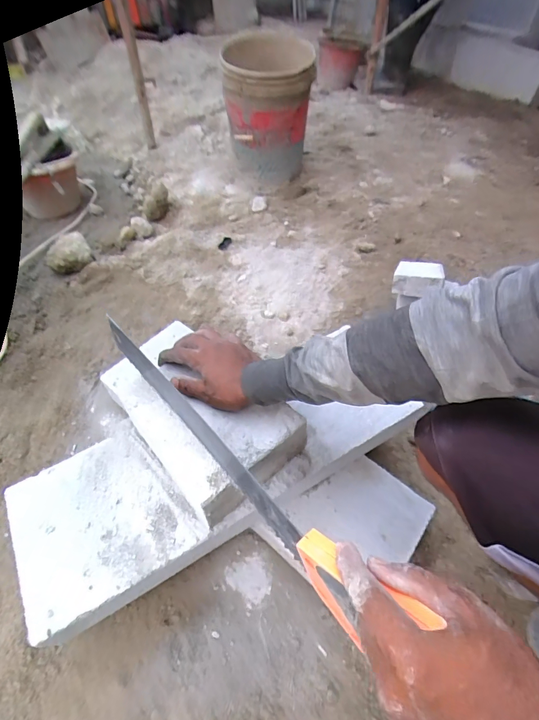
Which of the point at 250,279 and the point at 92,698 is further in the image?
the point at 250,279

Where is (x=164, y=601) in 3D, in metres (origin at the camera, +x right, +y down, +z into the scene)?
(-0.159, 0.366, 0.553)

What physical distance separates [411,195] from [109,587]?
142.8cm

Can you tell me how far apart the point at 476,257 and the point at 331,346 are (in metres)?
0.927

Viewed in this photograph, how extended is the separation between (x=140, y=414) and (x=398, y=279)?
22.84 inches

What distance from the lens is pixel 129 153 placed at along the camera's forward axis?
171.1 cm

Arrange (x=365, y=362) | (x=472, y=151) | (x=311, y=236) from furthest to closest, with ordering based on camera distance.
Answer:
(x=472, y=151) → (x=311, y=236) → (x=365, y=362)

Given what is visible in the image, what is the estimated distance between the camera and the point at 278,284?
3.271 ft

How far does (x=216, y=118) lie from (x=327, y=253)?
4.016ft

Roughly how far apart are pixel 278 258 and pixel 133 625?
0.902 metres

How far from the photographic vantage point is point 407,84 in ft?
6.911

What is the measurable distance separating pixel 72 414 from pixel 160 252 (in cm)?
57.3

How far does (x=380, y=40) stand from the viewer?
2015 mm

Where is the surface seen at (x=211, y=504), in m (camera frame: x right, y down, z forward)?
(-0.064, 0.161, 0.408)

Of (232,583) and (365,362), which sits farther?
(232,583)

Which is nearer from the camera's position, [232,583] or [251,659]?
[251,659]

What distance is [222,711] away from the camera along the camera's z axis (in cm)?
48.3

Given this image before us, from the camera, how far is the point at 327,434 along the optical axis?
0.553m

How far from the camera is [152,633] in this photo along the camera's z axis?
0.529 meters

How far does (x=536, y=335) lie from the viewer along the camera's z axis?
24.4cm

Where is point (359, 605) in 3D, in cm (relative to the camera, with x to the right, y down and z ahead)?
(5.7, 15.6, 23.1)

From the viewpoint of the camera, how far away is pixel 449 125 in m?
1.749

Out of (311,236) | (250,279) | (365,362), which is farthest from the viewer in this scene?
(311,236)
